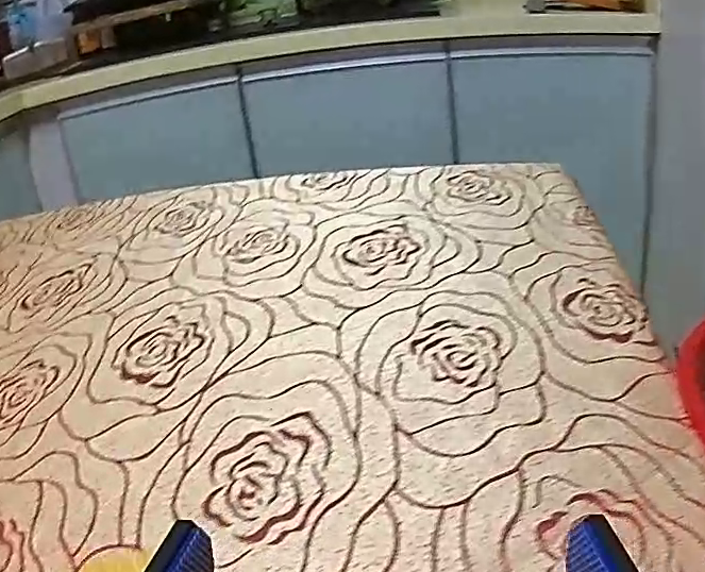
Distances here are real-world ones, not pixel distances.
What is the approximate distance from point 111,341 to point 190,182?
83.4 centimetres

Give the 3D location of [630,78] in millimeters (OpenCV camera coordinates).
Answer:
(492, -389, 1072)

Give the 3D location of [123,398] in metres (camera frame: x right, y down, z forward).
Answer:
(-0.125, 0.058, 0.338)

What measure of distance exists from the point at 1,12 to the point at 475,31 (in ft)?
3.863

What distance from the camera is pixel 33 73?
131.4 cm

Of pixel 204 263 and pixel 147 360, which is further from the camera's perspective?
pixel 204 263

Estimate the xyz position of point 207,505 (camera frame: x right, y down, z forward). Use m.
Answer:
(-0.062, 0.090, 0.259)

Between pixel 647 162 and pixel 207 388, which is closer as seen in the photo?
pixel 207 388

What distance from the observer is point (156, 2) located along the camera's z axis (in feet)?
3.820

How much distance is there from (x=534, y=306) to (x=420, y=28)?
2.706ft

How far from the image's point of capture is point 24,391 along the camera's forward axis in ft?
1.174

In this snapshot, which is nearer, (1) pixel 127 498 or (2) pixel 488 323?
(1) pixel 127 498

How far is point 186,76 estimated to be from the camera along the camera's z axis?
110.2 centimetres

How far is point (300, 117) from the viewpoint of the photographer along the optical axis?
113.2cm

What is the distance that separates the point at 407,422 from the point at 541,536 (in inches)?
3.49

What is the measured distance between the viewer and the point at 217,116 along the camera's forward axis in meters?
1.132

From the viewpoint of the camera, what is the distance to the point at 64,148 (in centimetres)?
115.6

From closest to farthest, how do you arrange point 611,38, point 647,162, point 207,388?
point 207,388 < point 611,38 < point 647,162

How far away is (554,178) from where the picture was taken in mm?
565

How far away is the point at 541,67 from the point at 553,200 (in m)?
0.663

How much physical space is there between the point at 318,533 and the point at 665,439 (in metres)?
0.154

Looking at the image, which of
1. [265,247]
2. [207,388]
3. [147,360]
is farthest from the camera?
[265,247]

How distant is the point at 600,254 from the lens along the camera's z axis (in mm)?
418
